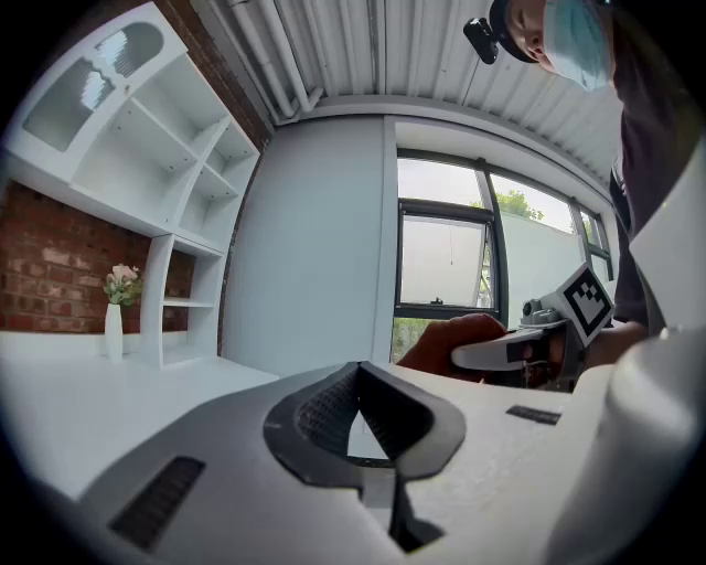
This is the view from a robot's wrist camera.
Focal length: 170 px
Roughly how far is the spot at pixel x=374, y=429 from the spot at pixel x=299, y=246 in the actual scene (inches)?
42.1 inches
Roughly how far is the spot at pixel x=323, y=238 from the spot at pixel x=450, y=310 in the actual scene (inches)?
45.3 inches
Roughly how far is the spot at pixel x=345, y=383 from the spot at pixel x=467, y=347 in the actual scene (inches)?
5.3 inches
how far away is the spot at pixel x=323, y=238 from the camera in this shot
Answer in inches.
40.4 inches
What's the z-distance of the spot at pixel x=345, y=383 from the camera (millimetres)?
88 millimetres
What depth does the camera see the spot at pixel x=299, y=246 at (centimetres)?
103.3 centimetres
